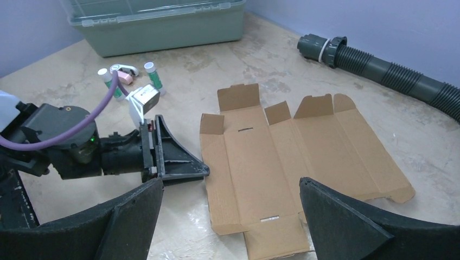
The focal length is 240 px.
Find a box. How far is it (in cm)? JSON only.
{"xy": [125, 26], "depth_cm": 56.1}
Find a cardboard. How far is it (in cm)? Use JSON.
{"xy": [269, 149], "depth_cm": 44.1}
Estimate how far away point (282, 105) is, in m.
0.458
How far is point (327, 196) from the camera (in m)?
0.104
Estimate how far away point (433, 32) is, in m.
0.451
